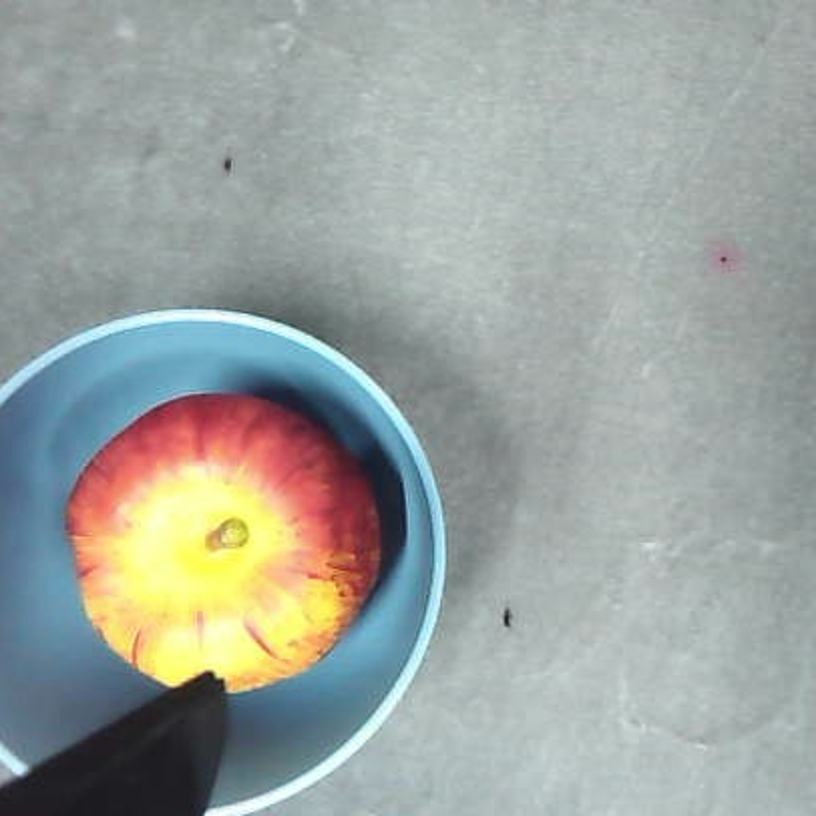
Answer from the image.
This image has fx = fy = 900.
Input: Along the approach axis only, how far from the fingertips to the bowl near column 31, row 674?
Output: approx. 8.7 cm
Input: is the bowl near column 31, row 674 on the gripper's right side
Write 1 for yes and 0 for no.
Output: 0
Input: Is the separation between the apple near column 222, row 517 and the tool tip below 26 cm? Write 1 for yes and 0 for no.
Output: 1
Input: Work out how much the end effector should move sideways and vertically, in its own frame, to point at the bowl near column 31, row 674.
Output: 12.2 cm left, 5.3 cm down
